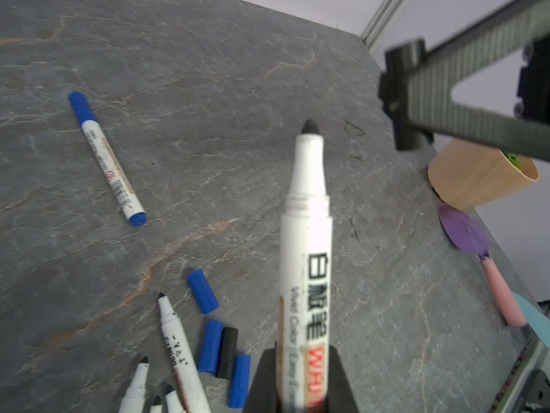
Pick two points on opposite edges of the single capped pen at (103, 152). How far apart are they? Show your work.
Real size ≈ 13.9 cm
Edge pixels: (73, 92), (140, 225)
Apparent size = √((140 - 73)² + (225 - 92)²) = 149 px
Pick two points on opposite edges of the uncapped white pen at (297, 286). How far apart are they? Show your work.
Real size ≈ 1.2 cm
Edge pixels: (279, 286), (330, 287)
Apparent size = √((330 - 279)² + (287 - 286)²) = 51 px
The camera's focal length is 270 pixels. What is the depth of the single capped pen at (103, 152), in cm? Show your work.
Depth = focal length × real size / apparent size = 270 × 13.9 / 149 = 25.2 cm
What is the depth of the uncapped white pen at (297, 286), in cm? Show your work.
Depth = focal length × real size / apparent size = 270 × 1.2 / 51 = 6.4 cm
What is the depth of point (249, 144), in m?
0.338
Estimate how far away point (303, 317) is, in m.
0.063
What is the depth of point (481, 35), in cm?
8.0
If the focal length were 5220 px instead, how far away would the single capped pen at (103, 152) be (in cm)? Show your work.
Depth = focal length × real size / apparent size = 5220 × 13.9 / 149 = 487.0 cm
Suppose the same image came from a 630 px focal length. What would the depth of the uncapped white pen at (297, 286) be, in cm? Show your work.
Depth = focal length × real size / apparent size = 630 × 1.2 / 51 = 14.8 cm
